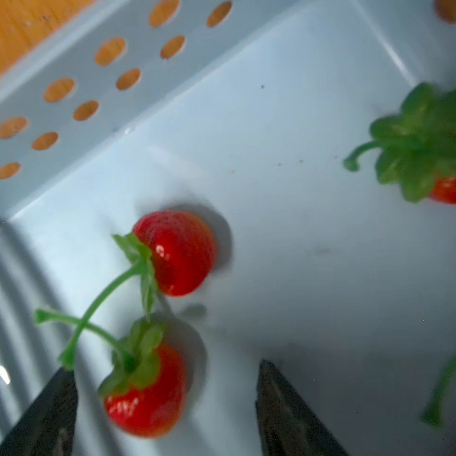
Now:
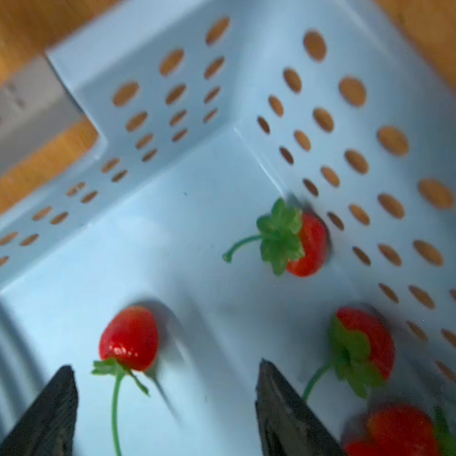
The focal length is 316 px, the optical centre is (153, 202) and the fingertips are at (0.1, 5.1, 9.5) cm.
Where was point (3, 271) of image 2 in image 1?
[16, 186]
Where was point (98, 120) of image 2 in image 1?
out of view
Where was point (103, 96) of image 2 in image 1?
out of view
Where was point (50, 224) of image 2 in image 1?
[73, 119]
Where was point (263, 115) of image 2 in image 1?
out of view
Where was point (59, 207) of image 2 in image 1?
[84, 86]
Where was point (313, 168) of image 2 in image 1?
out of view
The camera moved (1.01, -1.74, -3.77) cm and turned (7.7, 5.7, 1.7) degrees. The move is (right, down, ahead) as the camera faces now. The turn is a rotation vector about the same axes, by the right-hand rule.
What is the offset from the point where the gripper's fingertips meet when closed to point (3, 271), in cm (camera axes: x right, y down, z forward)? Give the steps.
Match in image 1: (16, 186)
Lens distortion: small, but non-square pixels can throw off triangulation
Estimated depth ≈ 13.2 cm
Right of the camera ≈ -6.3 cm
Down from the camera ≈ 2.7 cm
From the fingertips = (right, down, depth) − fingertips = (-6.3, 2.7, 13.2) − (0.1, 5.1, 9.5) = (-6.4, -2.4, 3.7) cm
Between the fingers? no
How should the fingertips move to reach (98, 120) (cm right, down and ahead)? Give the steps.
Match in image 1: out of view, so can't triangulate
Estimated depth ≈ 8.6 cm
Right of the camera = (x − centre x) × depth ÷ focal length = (98 − 153) × 8.6 ÷ 316 = -1.5 cm
Down from the camera = (y − centre y) × depth ÷ focal length = (120 − 202) × 8.6 ÷ 316 = -2.2 cm
From the fingertips = (right, down, depth) − fingertips = (-1.5, -2.2, 8.6) − (0.1, 5.1, 9.5) = (-1.6, -7.3, -0.9) cm
Between the fingers? no
